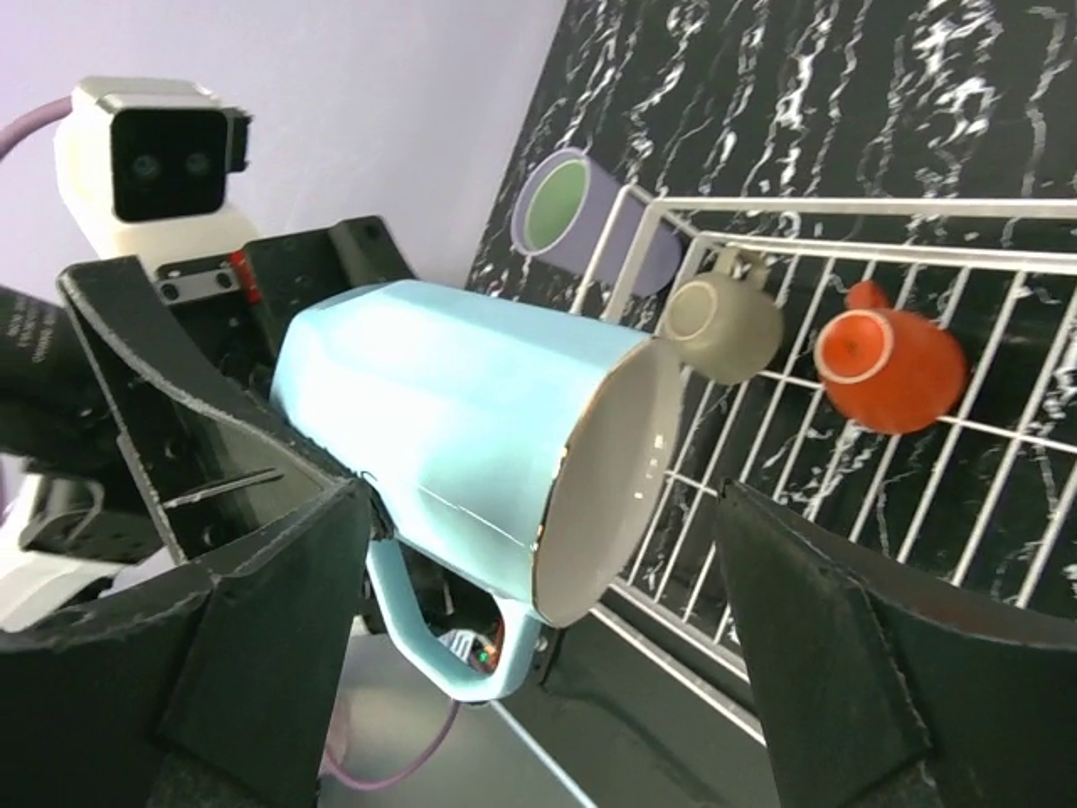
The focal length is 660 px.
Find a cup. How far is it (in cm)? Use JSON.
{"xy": [892, 369], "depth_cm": 31.2}
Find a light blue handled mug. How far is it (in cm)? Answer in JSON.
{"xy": [510, 428], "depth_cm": 15.0}
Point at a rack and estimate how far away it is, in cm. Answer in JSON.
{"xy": [970, 520], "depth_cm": 35.5}
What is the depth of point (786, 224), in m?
0.491
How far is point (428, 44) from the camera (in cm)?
76.4
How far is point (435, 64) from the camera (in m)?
0.773
